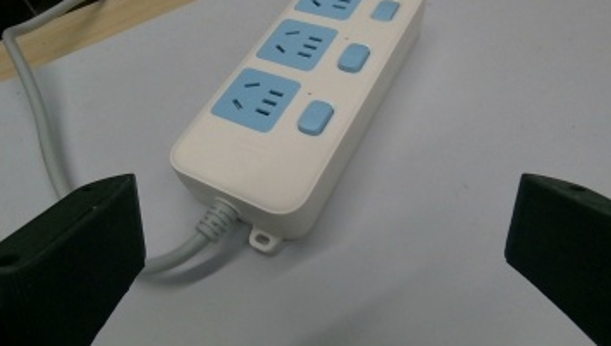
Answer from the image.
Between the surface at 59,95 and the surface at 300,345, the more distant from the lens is the surface at 59,95.
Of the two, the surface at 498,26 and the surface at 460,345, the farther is the surface at 498,26.
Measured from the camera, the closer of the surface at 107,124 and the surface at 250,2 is the surface at 107,124.
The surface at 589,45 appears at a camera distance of 213 millimeters.
